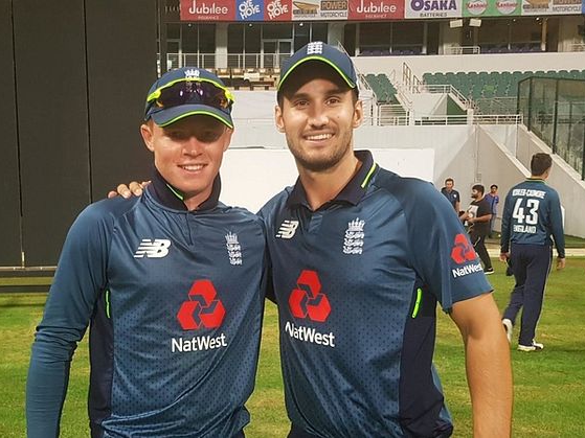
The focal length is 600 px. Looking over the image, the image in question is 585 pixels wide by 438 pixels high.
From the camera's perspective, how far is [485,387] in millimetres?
1858

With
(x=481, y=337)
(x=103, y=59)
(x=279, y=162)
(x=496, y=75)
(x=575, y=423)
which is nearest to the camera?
(x=481, y=337)

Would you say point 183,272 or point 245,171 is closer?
point 183,272

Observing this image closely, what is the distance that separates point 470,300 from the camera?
1.90 m

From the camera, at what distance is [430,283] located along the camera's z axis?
77.0 inches

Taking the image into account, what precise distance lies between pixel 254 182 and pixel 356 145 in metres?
7.48

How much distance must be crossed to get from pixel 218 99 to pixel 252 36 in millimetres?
33626

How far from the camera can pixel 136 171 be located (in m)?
8.00

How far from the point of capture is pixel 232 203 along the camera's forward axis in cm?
1448

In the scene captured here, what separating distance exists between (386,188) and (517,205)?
5404 millimetres

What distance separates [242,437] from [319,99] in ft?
3.95

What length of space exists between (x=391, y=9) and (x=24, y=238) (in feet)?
90.4

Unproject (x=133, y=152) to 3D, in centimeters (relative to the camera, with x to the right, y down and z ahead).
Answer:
(-211, -89, 795)

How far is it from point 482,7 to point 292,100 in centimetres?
3233

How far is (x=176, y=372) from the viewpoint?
6.46ft

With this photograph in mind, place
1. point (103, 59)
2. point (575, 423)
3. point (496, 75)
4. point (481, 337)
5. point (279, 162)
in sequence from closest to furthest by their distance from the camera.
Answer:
1. point (481, 337)
2. point (575, 423)
3. point (103, 59)
4. point (279, 162)
5. point (496, 75)

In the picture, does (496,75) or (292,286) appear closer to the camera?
(292,286)

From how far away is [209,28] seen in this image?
3370 centimetres

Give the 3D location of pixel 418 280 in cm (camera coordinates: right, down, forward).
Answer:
(41, 20, 199)

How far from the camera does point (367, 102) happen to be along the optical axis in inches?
885

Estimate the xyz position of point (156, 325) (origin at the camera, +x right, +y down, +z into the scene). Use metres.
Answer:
(-0.45, 0.35, 1.98)

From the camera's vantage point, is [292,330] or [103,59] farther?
[103,59]

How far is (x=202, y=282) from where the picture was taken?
6.53 ft
